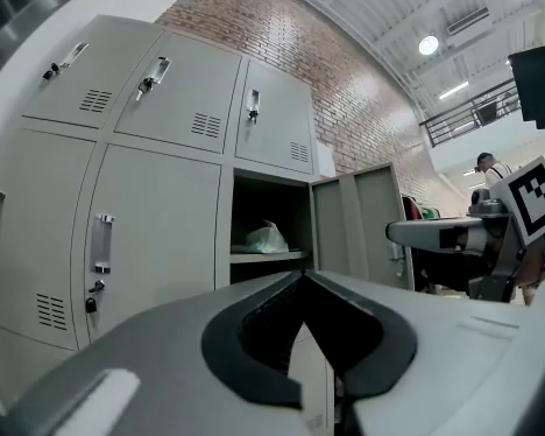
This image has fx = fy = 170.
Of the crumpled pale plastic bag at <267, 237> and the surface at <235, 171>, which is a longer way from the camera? The crumpled pale plastic bag at <267, 237>.
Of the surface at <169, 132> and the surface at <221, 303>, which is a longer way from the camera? The surface at <169, 132>.
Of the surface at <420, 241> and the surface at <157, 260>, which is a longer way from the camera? The surface at <157, 260>.
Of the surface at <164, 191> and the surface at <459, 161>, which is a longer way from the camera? The surface at <459, 161>.
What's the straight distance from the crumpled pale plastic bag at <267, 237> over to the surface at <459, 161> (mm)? 5043 mm.
